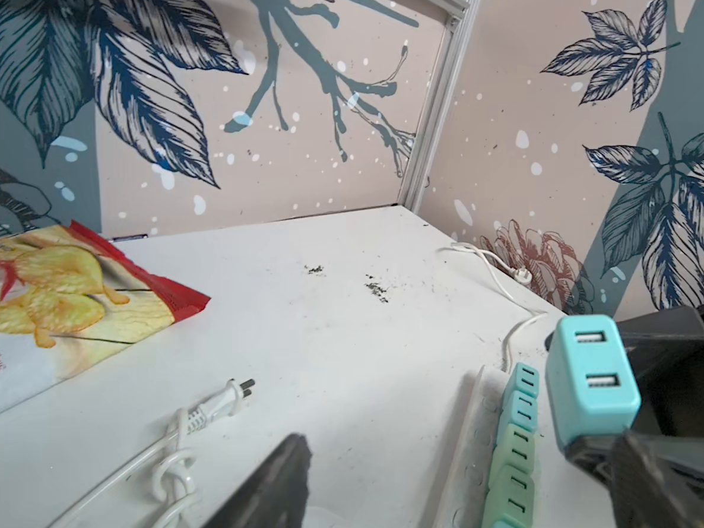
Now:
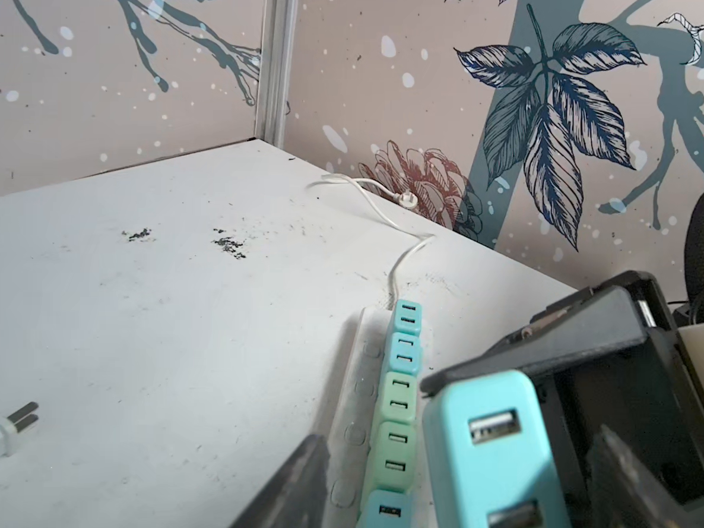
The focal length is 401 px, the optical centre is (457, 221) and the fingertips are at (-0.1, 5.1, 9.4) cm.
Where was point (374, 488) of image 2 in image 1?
[498, 520]
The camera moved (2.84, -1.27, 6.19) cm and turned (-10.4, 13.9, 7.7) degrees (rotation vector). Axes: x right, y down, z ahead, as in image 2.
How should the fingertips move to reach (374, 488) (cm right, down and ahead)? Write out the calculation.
Same point in image 1: (498, 520)
Lens distortion: small
With the camera's turn undone = (498, 520) rotated by (10.4, -13.9, -7.7) degrees = (432, 417)
Parallax in y = 417 - 488 = -71 px
Pixels from centre = 417 - 221 = 196 px
Depth = (focal length * move down - pixels from centre * move ahead) / parallax = (401 * (-1.27) - 196 * 6.19) / (-71) = (-509.27 - 1213.24) / (-71) = -1722.51 / (-71) = 24.3 cm
Right of the camera ~ -5.0 cm
Down from the camera ~ 15.2 cm
Offset = (right, down, depth) - fingertips = (-5.0, 15.2, 24.3) - (-0.1, 5.1, 9.4) = (-4.9, 10.1, 14.9) cm
Between the fingers? no
